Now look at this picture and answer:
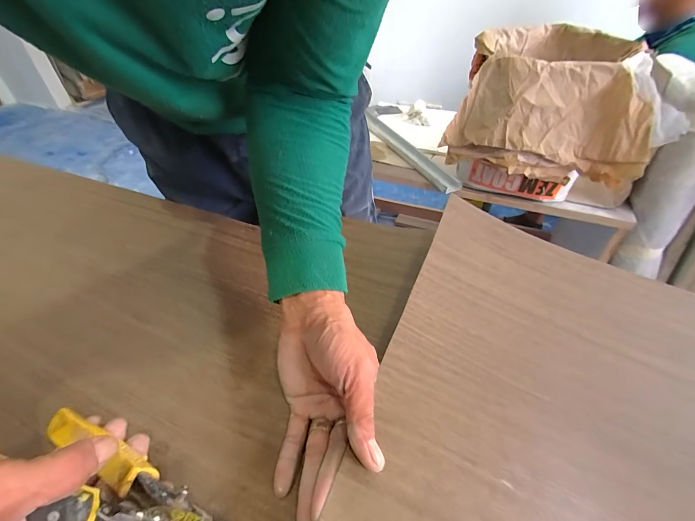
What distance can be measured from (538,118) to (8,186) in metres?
1.119

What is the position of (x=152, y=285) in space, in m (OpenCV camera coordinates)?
(-0.275, 0.036, 0.460)

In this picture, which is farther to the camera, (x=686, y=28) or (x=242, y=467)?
(x=686, y=28)

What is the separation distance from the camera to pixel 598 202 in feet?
2.543

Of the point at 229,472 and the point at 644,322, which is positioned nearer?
the point at 229,472

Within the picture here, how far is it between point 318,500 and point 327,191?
257 mm

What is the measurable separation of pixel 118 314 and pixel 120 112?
350 millimetres

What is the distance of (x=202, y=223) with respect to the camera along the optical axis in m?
0.553

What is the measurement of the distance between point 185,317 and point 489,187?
0.710 m

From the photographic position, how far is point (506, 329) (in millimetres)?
355

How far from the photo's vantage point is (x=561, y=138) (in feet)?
2.098

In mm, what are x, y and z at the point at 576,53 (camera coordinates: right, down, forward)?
(486, -439, 693)

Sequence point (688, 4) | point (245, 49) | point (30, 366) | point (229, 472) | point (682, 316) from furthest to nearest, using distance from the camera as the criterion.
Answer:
point (688, 4) > point (682, 316) > point (30, 366) > point (245, 49) > point (229, 472)

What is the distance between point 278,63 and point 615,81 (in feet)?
2.078

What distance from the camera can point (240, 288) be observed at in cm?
45.0

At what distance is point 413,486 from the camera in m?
0.244

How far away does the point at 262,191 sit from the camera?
1.105 ft

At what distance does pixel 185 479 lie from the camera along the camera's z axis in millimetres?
282

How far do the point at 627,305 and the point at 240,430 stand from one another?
462 millimetres

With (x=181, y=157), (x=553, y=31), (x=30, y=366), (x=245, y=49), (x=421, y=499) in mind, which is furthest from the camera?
(x=553, y=31)

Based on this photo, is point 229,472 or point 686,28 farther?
point 686,28

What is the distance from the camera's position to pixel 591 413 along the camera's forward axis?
0.307 metres

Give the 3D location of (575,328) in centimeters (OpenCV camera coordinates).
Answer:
(25.6, 7.7, 36.8)
